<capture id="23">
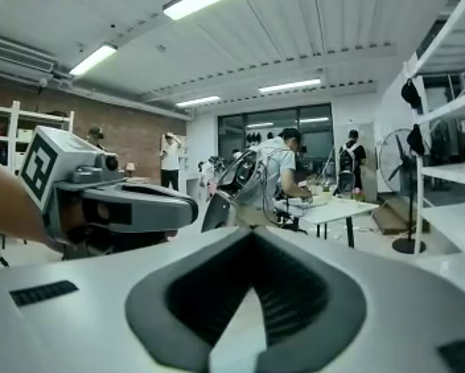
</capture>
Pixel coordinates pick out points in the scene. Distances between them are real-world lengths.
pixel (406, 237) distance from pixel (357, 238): 0.7 m
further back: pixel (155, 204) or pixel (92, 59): Pixel (92, 59)
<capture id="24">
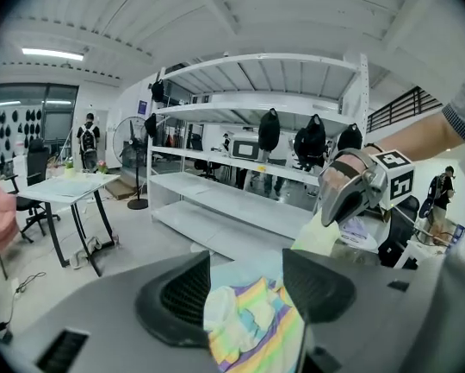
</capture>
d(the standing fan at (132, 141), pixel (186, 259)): 2.3 m
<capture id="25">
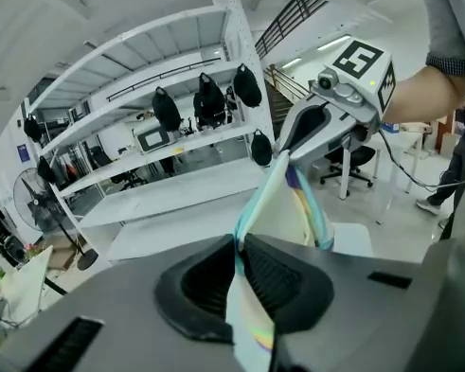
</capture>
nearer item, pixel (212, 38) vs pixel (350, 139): Pixel (350, 139)
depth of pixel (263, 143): 0.8 m
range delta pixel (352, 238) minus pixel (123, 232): -1.2 m
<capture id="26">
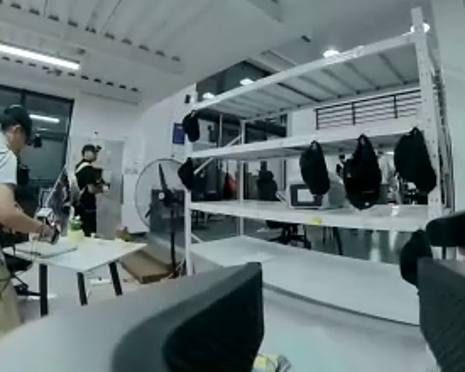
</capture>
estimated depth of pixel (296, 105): 2.0 m
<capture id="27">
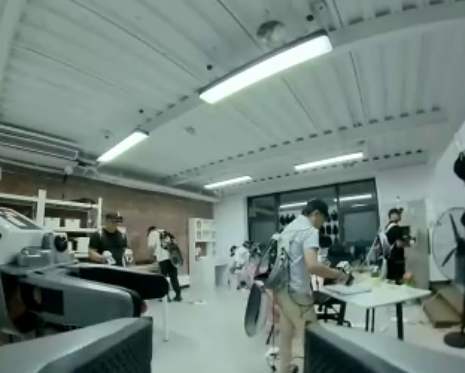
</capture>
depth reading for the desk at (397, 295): 1.3 m
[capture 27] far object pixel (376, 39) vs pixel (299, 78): Pixel (299, 78)
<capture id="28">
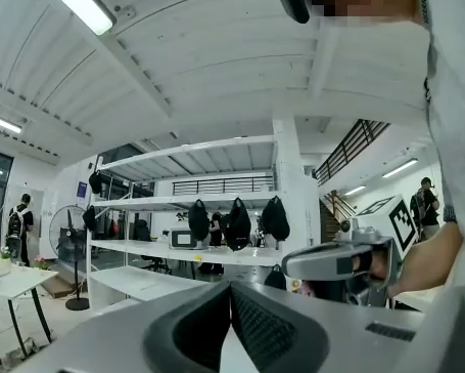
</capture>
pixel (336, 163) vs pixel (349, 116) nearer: Pixel (349, 116)
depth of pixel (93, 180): 1.3 m
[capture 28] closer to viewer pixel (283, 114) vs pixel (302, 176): Pixel (302, 176)
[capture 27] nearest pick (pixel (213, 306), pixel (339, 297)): Pixel (339, 297)
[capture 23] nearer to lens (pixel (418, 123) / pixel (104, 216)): Pixel (104, 216)
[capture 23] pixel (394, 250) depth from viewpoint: 2.0 m
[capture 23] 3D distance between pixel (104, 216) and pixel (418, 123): 2.0 m
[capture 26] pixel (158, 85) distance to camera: 4.6 m
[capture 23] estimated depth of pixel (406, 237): 2.1 m
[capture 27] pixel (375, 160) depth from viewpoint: 4.5 m
